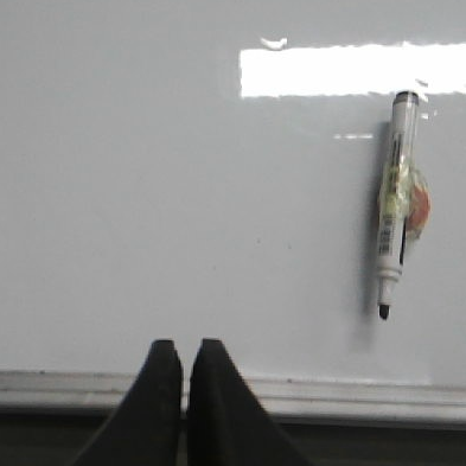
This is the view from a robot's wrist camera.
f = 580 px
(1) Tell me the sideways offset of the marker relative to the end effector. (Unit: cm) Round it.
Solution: 12 centimeters right to line up with the marker.
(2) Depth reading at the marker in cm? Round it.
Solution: 33 centimeters or so.
